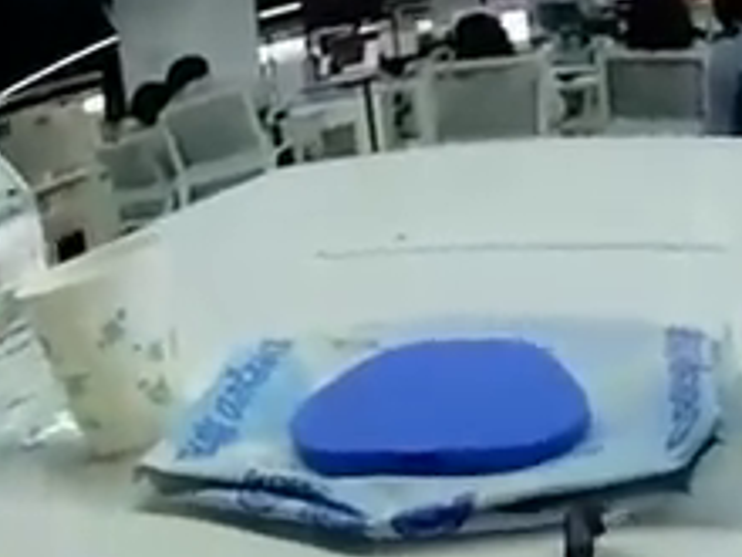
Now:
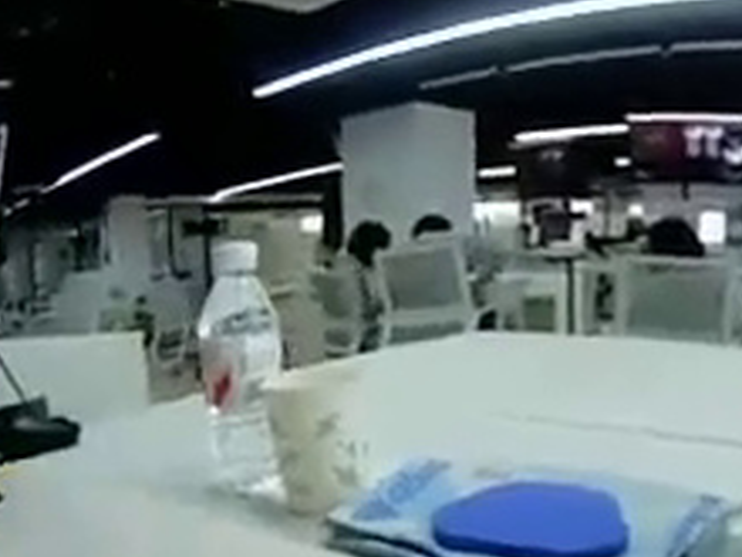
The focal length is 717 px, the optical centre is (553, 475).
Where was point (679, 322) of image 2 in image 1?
[491, 125]
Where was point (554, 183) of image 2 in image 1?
[342, 9]
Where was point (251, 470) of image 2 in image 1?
[40, 410]
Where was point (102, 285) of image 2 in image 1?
out of view
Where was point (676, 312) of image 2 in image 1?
[487, 115]
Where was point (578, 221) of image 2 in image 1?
[370, 42]
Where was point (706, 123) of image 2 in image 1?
out of view
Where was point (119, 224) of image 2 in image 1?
out of view
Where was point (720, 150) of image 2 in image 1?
out of view
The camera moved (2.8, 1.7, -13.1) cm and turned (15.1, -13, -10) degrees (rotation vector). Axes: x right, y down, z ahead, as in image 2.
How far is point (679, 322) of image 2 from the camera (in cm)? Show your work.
In image 1: (491, 125)
Lens distortion: too large to triangulate
Depth by eye ≈ 283.8 cm
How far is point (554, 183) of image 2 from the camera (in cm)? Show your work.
In image 1: (342, 9)
Lens distortion: too large to triangulate
Depth by eye ≈ 386.8 cm
